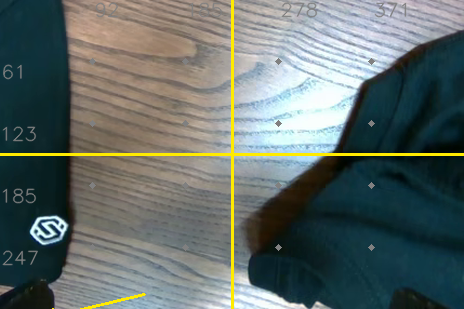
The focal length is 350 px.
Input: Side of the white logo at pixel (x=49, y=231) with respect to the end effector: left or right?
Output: Left.
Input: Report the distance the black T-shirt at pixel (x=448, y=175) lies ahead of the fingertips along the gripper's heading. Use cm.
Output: It's 10.2 centimetres.
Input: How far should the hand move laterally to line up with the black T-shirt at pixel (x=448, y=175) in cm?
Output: Maybe 12.4 centimetres right.
